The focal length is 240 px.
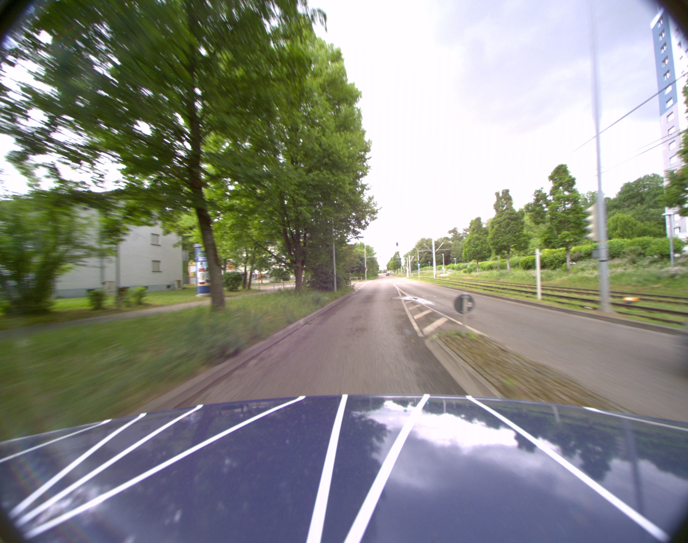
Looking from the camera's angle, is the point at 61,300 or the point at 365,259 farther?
the point at 365,259

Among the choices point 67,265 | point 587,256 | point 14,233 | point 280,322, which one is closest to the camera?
point 280,322

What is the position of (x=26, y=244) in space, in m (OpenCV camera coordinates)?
(-11.69, -1.09, 8.87)

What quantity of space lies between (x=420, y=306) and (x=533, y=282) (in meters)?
18.7

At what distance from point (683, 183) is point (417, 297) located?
1395cm

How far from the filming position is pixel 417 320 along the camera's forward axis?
8.68m

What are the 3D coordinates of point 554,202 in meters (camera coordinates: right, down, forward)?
(17.35, -5.92, 20.08)

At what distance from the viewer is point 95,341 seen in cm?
551

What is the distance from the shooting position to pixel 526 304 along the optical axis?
34.2 feet

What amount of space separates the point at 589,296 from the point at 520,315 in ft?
28.7

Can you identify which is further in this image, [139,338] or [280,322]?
[280,322]

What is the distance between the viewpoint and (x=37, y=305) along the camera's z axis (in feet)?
33.5

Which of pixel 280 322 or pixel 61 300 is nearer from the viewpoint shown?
pixel 280 322

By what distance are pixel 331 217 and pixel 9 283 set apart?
558 inches

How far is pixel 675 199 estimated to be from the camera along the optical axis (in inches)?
464

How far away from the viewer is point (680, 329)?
21.1 ft

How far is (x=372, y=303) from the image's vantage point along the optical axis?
14423 millimetres

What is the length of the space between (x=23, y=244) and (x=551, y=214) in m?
31.2

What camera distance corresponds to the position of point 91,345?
506 centimetres

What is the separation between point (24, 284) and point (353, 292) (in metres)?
18.8

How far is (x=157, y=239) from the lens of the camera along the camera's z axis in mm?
24042

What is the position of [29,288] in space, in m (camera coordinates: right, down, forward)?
(-13.30, 0.60, 10.17)

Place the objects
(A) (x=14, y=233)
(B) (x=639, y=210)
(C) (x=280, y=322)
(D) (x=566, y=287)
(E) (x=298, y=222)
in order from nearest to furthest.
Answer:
(C) (x=280, y=322) → (A) (x=14, y=233) → (E) (x=298, y=222) → (D) (x=566, y=287) → (B) (x=639, y=210)
